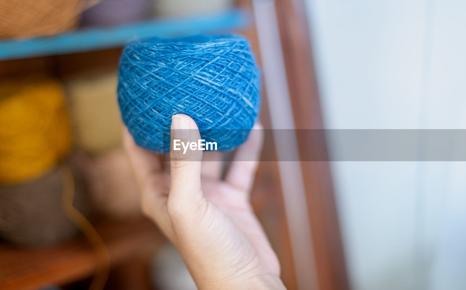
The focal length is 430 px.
### Before I do anything, I need to know how wide the blue yarn ball seen at 189,89 is. Measure in mm. Use a full sentence.
The blue yarn ball seen at 189,89 has a width of 95 millimetres.

